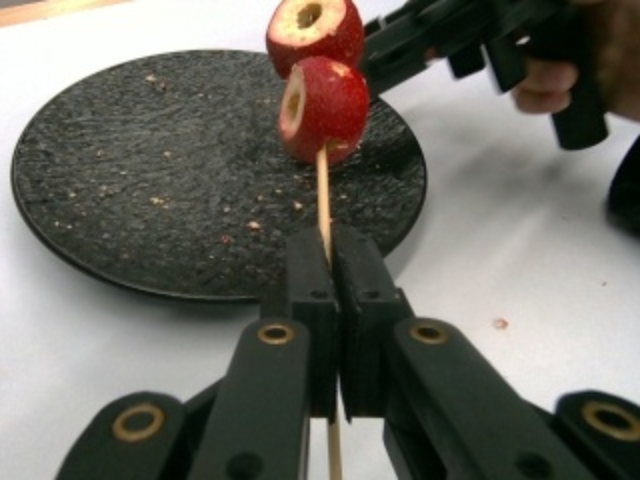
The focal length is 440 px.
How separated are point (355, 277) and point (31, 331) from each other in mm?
147

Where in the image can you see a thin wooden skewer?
(323, 197)

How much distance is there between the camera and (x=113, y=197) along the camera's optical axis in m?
0.199

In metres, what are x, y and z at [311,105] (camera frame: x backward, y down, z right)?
(-0.105, -0.033, -0.002)

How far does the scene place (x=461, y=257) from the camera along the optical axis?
22.6 cm

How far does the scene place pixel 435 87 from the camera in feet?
1.150

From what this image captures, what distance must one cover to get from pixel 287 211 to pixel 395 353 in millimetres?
151

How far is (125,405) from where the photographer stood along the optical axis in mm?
58

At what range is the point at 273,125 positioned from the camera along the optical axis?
0.264 metres

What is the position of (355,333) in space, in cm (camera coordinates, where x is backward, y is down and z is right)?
(-7.7, 1.6, 0.6)

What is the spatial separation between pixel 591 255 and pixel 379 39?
159 mm

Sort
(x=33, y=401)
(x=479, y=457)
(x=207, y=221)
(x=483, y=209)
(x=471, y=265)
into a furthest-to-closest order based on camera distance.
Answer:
(x=483, y=209)
(x=471, y=265)
(x=207, y=221)
(x=33, y=401)
(x=479, y=457)

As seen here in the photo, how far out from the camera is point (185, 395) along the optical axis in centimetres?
15.6

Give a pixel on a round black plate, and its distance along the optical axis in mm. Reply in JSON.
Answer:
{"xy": [147, 151], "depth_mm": 229}

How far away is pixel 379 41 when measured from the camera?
0.226 metres

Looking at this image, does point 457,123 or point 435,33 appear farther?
point 457,123

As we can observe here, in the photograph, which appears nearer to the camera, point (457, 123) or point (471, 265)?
point (471, 265)

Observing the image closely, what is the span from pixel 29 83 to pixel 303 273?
0.297 metres

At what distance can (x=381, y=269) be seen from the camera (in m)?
0.088
